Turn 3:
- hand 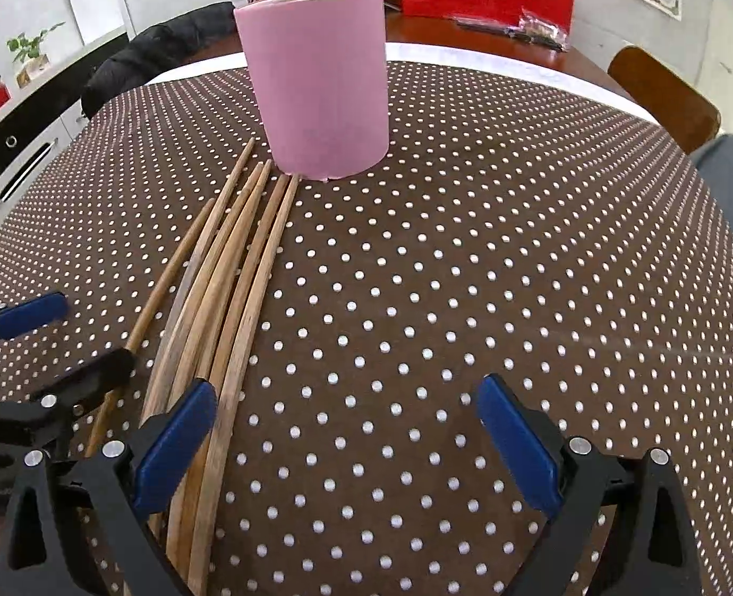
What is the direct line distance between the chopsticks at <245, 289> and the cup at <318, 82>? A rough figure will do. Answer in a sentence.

The direct distance between the chopsticks at <245, 289> and the cup at <318, 82> works out to 11 centimeters.

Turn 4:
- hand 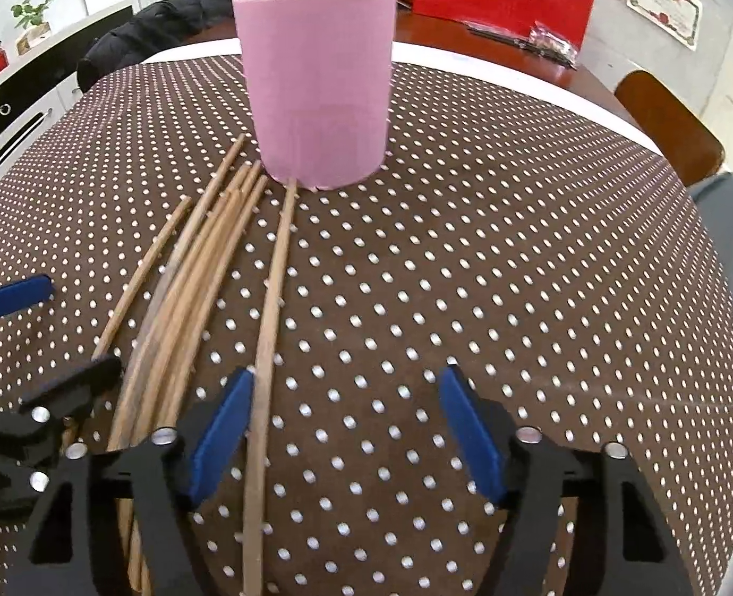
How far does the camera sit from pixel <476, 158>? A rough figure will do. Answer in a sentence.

The estimated depth of pixel <476, 158> from the camera is 20 centimeters.

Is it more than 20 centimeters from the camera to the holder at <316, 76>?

No

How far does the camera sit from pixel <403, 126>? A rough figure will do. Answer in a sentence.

The distance between the camera and pixel <403, 126> comes out to 21 centimeters.

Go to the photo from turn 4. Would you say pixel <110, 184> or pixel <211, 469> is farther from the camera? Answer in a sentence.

Checking pixel <110, 184> against pixel <211, 469>, the farther from the camera turns out to be pixel <110, 184>.

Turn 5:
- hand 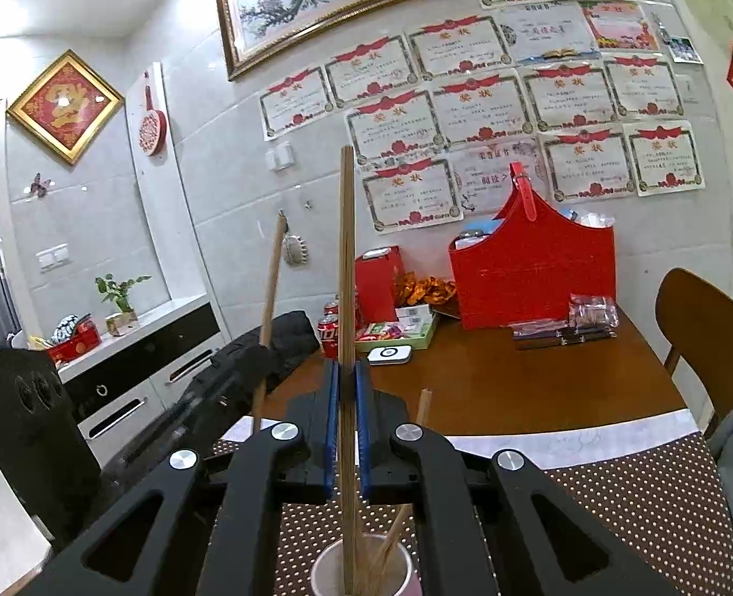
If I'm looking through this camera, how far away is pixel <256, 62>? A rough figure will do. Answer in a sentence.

The camera is separated from pixel <256, 62> by 88 centimeters.

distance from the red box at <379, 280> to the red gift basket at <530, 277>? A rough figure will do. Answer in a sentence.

The direct distance between the red box at <379, 280> and the red gift basket at <530, 277> works out to 40 centimeters.

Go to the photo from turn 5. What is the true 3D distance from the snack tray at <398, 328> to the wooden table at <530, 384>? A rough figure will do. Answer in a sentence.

Measured point to point, the snack tray at <398, 328> and the wooden table at <530, 384> are 40 centimeters apart.

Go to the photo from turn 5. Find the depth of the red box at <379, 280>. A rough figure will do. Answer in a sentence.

In camera coordinates, the red box at <379, 280> has a depth of 89 centimeters.

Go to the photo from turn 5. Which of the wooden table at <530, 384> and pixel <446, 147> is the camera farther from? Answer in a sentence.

Seen from the camera, of the wooden table at <530, 384> and pixel <446, 147> the further one is pixel <446, 147>.

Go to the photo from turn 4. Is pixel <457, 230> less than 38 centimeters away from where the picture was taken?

Yes

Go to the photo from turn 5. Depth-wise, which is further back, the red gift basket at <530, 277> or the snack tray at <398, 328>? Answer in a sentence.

Between the red gift basket at <530, 277> and the snack tray at <398, 328>, the one lying at greater depth is the snack tray.

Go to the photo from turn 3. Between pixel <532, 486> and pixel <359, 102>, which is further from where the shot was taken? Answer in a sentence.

In terms of distance to the camera, between pixel <359, 102> and pixel <532, 486> the larger belongs to pixel <359, 102>.

